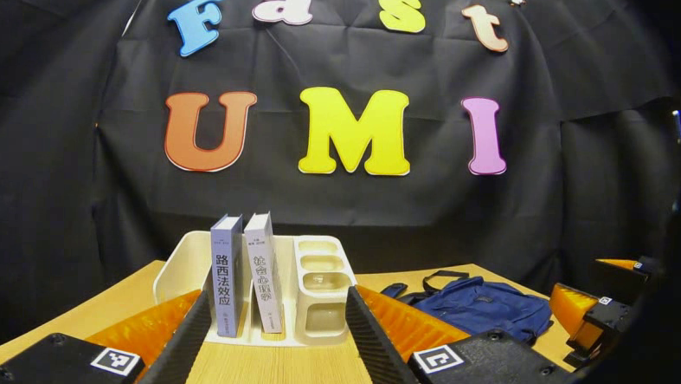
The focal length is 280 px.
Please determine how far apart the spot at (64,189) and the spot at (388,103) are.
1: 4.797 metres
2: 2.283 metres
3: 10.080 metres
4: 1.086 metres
4
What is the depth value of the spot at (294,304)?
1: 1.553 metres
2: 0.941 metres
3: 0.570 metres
3
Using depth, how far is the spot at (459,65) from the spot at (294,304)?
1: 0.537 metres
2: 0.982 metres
2
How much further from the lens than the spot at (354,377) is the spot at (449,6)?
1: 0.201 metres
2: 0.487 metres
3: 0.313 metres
2
